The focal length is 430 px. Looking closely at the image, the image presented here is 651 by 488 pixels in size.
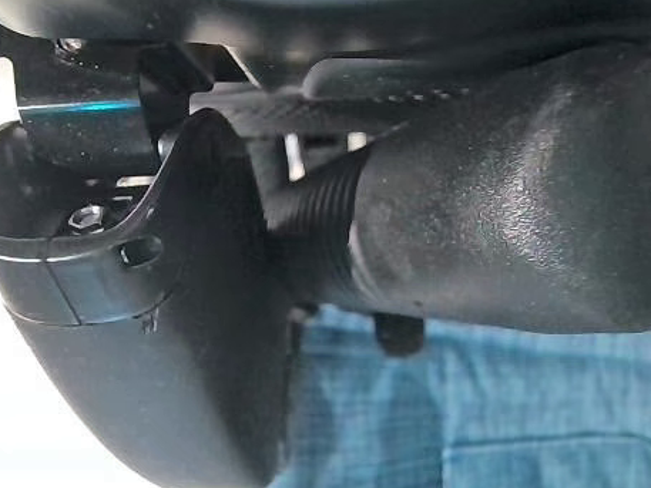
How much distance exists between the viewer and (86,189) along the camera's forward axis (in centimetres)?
6.6

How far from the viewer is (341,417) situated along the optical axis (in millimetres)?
175

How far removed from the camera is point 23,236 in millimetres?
62

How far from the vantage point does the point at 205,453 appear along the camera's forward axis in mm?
76

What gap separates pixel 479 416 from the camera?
8.18 inches

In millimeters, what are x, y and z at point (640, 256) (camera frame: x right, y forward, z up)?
(37, 50, -2)

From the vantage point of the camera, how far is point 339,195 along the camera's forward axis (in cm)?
8.0

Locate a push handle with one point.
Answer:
(516, 198)

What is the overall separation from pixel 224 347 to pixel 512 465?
197mm

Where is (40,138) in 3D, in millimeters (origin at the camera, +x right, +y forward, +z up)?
(-40, 61, 15)

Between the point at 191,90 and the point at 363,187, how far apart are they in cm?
3.2

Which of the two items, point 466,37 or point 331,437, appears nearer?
point 466,37

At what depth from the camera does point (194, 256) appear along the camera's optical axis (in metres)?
0.063

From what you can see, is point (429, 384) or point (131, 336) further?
point (429, 384)

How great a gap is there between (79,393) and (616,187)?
8.2cm

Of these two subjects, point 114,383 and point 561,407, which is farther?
point 561,407

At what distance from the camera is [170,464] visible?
77 millimetres

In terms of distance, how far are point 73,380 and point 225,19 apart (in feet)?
0.188
